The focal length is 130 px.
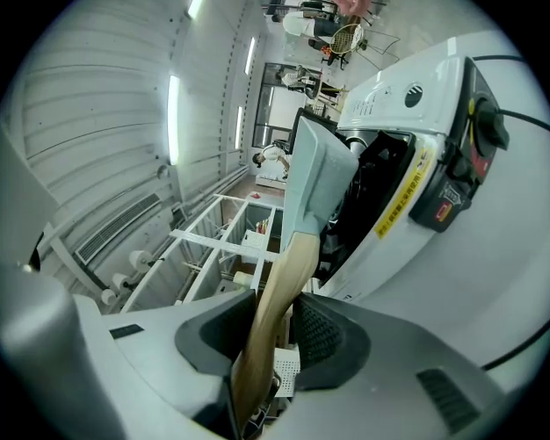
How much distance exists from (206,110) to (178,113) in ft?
2.890

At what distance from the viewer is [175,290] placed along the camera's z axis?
112.4 cm

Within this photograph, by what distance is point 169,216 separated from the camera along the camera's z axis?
173.6 cm

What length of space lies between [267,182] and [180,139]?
2630mm

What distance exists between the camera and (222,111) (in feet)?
9.141

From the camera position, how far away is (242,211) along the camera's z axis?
175.6 cm

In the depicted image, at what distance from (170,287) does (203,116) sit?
3123 millimetres

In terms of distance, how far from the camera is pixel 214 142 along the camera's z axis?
9.744 feet

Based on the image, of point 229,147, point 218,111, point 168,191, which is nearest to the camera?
point 168,191

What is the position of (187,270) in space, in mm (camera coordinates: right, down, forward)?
(-1037, 599, 1354)

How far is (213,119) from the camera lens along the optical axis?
2.567m

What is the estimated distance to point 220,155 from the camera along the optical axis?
11.188 feet

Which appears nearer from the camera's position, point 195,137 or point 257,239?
point 257,239

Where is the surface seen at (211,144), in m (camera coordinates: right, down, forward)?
(-1.552, -1.853, 2.840)

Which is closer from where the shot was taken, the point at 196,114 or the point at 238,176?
the point at 196,114

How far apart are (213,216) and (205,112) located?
2.350 metres

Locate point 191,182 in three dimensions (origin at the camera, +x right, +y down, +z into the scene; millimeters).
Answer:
(-1770, -814, 2534)

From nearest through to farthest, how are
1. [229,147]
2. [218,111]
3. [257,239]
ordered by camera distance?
1. [257,239]
2. [218,111]
3. [229,147]

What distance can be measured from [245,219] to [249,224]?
0.157m

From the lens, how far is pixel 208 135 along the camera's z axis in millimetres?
2620

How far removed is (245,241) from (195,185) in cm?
220.7

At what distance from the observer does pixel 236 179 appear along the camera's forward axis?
3856 millimetres

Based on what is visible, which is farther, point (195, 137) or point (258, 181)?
point (258, 181)
